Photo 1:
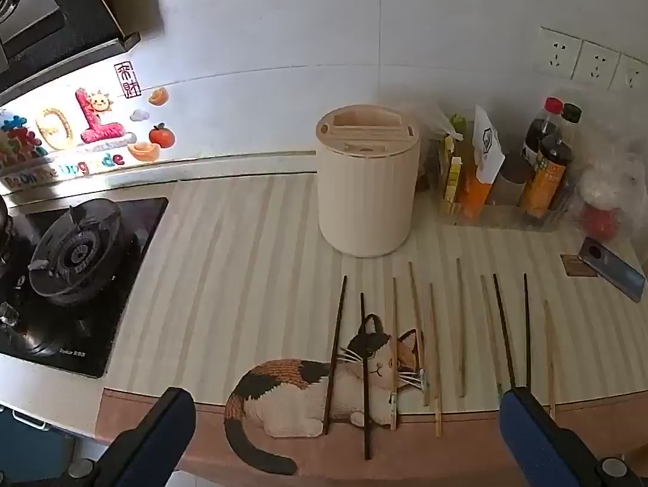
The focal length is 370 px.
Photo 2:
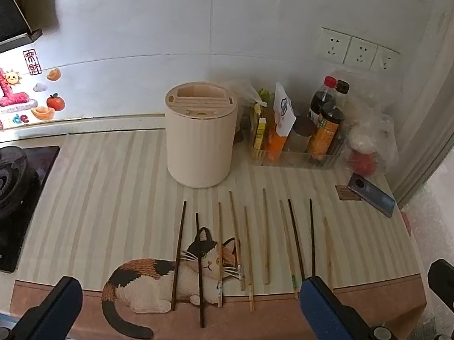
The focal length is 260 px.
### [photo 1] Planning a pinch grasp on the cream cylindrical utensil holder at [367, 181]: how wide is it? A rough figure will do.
About 0.14 m.

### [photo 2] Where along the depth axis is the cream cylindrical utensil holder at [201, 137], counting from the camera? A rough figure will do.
Roughly 0.48 m from the viewpoint.

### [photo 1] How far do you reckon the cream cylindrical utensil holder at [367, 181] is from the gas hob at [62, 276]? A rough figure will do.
approx 0.58 m

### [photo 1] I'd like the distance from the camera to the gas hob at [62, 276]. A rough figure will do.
Looks like 0.53 m.

